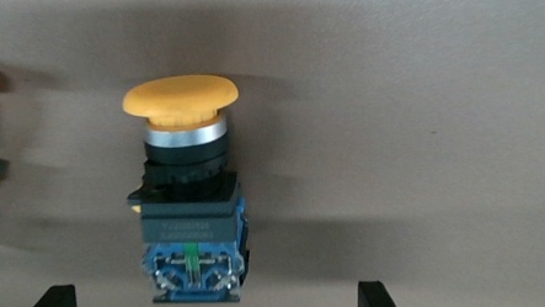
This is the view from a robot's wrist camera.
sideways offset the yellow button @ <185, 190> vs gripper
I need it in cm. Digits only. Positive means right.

-1.2

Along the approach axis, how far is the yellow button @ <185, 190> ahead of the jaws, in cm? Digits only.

0.9

